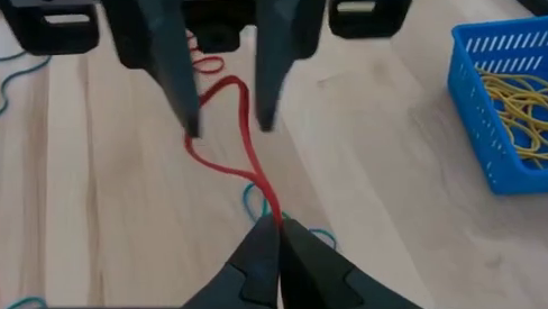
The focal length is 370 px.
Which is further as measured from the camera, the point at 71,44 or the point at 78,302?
the point at 78,302

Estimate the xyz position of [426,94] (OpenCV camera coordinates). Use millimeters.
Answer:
(146, -57, 365)

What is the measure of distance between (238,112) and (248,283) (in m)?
0.308

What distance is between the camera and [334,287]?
0.065 meters

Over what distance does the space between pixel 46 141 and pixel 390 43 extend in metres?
0.376

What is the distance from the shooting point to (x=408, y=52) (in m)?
0.399

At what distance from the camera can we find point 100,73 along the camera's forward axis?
40.5 cm

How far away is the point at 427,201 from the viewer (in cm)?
30.3

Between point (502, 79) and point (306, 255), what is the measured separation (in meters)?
0.362

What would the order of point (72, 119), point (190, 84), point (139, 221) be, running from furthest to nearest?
1. point (72, 119)
2. point (139, 221)
3. point (190, 84)

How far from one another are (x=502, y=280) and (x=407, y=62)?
8.81 inches

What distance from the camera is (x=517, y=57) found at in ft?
1.168

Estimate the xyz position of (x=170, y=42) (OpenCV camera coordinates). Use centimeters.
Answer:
(-3.4, -3.6, 11.6)

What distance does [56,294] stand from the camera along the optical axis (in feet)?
0.883

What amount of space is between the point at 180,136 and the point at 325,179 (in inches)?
5.68

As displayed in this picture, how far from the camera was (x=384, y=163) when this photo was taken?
32.5cm

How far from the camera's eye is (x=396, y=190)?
0.310 metres

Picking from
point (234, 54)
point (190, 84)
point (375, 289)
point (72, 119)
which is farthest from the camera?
point (234, 54)

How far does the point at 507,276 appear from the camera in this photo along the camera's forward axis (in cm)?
26.9

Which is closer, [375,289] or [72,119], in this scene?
[375,289]

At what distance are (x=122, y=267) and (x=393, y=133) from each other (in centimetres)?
26.2

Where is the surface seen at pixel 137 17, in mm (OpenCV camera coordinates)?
(-47, -47, 124)

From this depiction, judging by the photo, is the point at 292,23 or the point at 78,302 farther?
the point at 78,302
